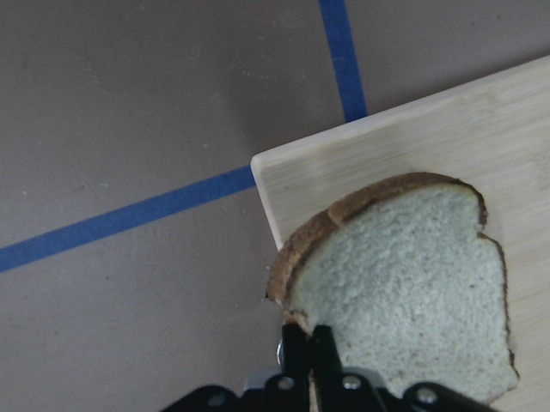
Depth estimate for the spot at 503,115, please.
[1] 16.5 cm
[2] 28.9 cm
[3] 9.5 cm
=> [1] 16.5 cm
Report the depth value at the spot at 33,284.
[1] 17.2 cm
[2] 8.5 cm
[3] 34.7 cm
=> [1] 17.2 cm
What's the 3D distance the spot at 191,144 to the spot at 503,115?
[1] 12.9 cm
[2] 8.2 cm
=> [1] 12.9 cm
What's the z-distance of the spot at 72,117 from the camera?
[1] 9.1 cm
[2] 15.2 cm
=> [2] 15.2 cm
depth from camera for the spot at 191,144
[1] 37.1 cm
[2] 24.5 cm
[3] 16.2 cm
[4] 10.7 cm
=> [3] 16.2 cm
